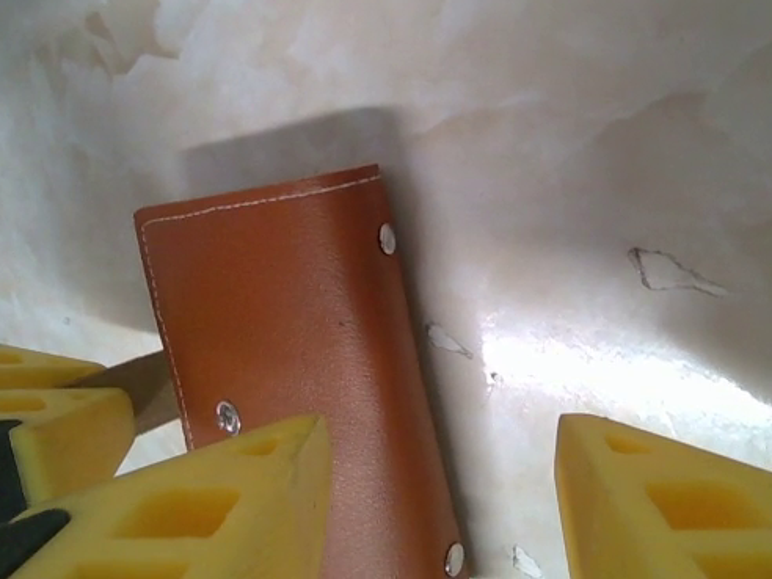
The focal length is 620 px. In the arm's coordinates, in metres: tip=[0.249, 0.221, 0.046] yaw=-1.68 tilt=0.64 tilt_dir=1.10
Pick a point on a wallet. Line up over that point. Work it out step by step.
Wallet: at (276, 289)
Where the gripper would land: (548, 351)
Error right in the image ≈ -0.052 m
Error up in the image ≈ 0.008 m
Image right, in the arm's axes = (cos(yaw), sin(yaw)) = (cos(-1.68), sin(-1.68)) = (-0.109, -0.994)
Image up, in the arm's axes = (-sin(yaw), cos(yaw)) = (0.994, -0.109)
Move = error right × image right + error up × image up = -0.052 × (-0.109, -0.994) + 0.008 × (0.994, -0.109) = (0.014, 0.051) m
Target = tip + move = (0.249, 0.221) + (0.014, 0.051) = (0.263, 0.272) m
Length of the move = √(0.014² + 0.051²) = 0.053 m
Lined up already (within 0.02 m)? 0.053 ≥ 0.02, so no
